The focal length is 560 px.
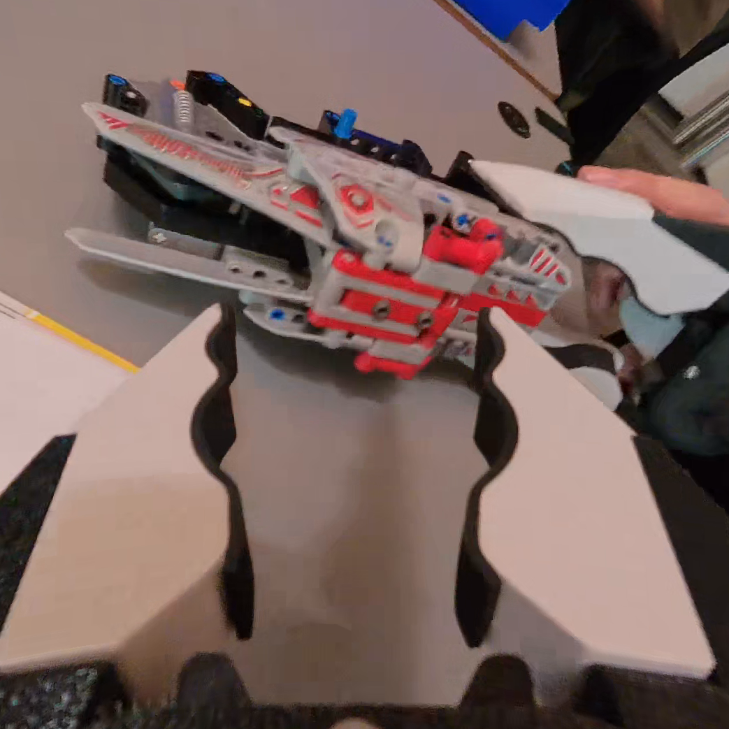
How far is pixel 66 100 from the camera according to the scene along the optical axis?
0.688ft

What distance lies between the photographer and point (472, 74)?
1.397 ft

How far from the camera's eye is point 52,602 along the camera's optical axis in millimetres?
66

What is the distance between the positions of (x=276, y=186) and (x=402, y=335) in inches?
2.40

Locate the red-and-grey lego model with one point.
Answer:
(326,236)

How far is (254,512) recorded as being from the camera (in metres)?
0.183

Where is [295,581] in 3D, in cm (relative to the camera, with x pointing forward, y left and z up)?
(18.0, 2.2, -7.0)

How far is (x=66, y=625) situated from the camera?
64mm

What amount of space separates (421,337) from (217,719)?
14.9 cm

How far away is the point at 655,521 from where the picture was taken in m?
0.078

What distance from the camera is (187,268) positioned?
0.171 meters

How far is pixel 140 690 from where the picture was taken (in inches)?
2.50

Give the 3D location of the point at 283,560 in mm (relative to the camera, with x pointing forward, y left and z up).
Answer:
(181, 26, -63)
